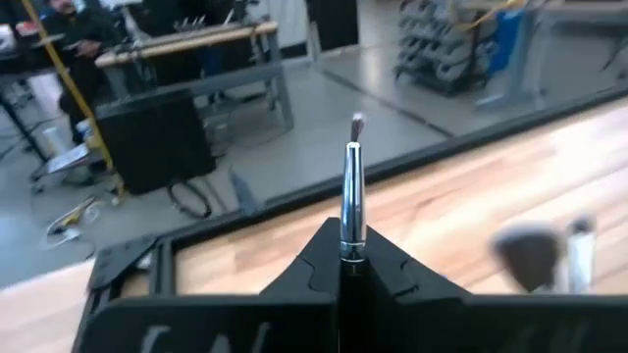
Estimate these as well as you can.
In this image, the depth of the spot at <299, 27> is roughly 500.8cm.
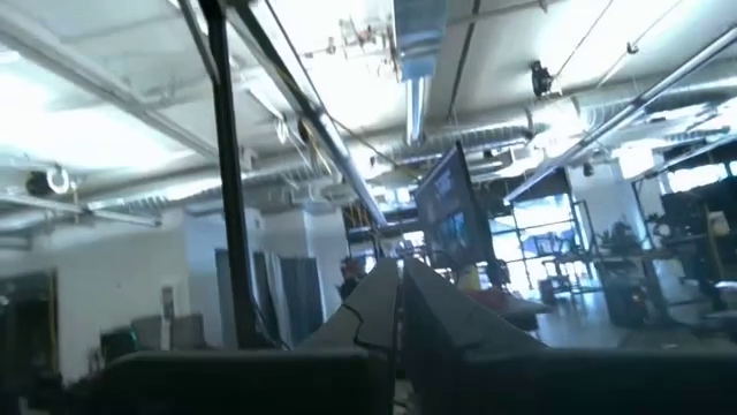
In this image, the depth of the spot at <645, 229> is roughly 409.0cm.
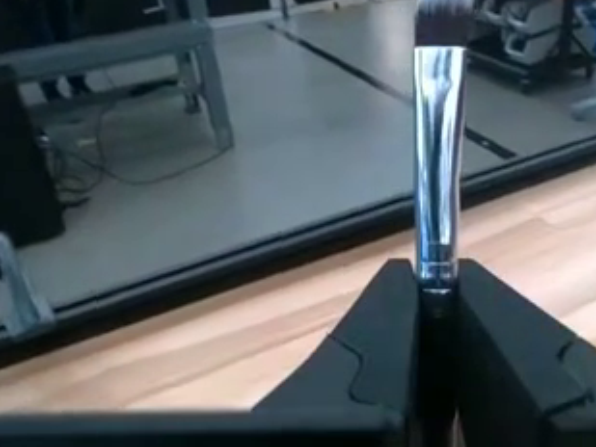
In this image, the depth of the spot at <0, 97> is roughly 236.5cm.
